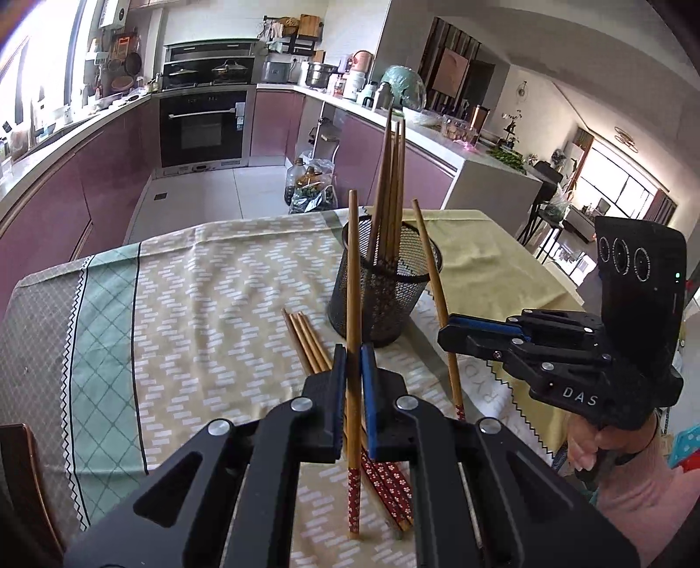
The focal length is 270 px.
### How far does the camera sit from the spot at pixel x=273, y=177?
2.13 m

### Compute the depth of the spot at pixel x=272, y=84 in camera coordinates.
1.72 m

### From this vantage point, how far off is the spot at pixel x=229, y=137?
1.92 m

